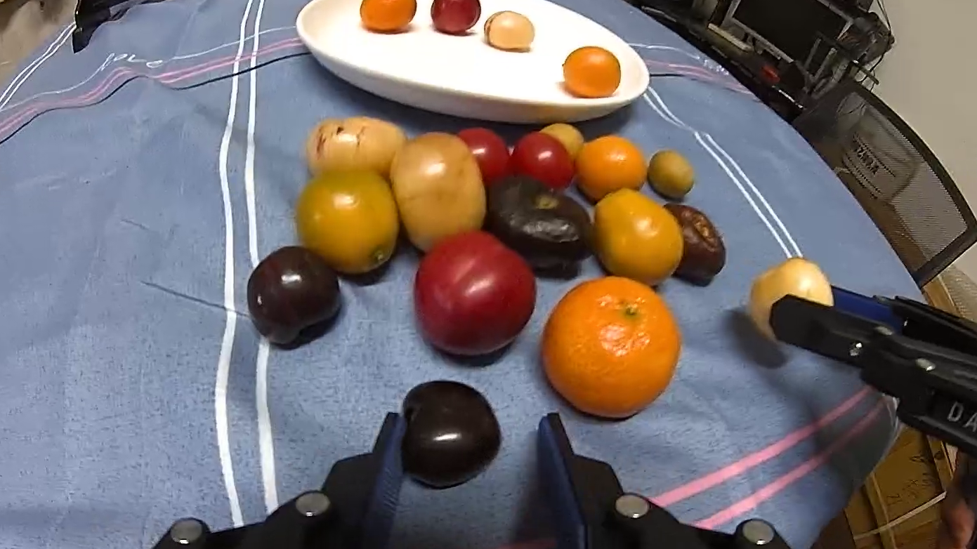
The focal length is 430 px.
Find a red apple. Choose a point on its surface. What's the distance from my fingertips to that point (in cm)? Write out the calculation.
Where the fingertips would meet: at (469, 426), depth: about 13.1 cm
Red apple: at (473, 290), depth: about 12.5 cm
Ahead = object depth - fingertip depth = 12.5 - 13.1 = -0.6 cm
Right of the fingertips: about 0.1 cm
Down from the fingertips: about -4.2 cm
Straight-line distance = sqrt(ahead^2 + right^2 + down^2) = sqrt((-0.6)^2 + 0.1^2 + (-4.2)^2) = 4.2 cm
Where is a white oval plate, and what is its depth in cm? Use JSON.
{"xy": [426, 69], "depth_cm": 25.3}
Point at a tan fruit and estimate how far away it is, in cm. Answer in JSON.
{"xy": [434, 177], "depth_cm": 14.0}
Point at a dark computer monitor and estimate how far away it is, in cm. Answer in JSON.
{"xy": [773, 8], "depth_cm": 91.5}
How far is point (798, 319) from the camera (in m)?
0.127
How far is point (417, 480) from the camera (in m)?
0.114
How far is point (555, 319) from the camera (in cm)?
13.1
